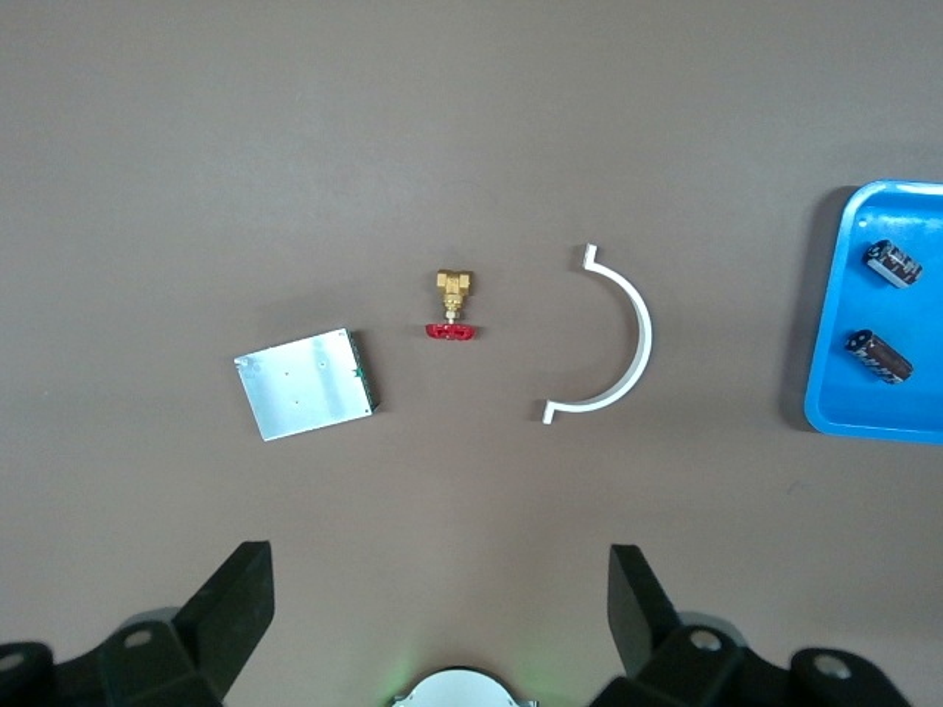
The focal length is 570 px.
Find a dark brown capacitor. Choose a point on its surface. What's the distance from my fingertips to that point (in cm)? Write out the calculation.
Where the fingertips would meet: pixel (440, 575), depth ≈ 16.4 cm
Dark brown capacitor: pixel (865, 345), depth ≈ 59.0 cm
Forward = object depth - fingertip depth = 59.0 - 16.4 = 42.6 cm
Right of the fingertips ≈ 41.6 cm
Down from the fingertips ≈ -7.7 cm
Straight-line distance = √(forward² + right² + down²) = √(42.6² + 41.6² + (-7.7)²) = 60.0 cm
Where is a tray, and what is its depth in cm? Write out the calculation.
Location: (849, 401)
Edges: (873, 183), (873, 436)
Size in the image = 436 - 183 = 253 px
Actual size ≈ 26.2 cm
Distance from the camera = focal length · actual size / size in the image = 570 · 26.2 / 253 = 59.0 cm
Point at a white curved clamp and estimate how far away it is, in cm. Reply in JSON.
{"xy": [643, 352], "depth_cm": 60.8}
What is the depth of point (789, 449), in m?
0.65
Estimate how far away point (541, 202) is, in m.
0.60
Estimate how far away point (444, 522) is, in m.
0.68
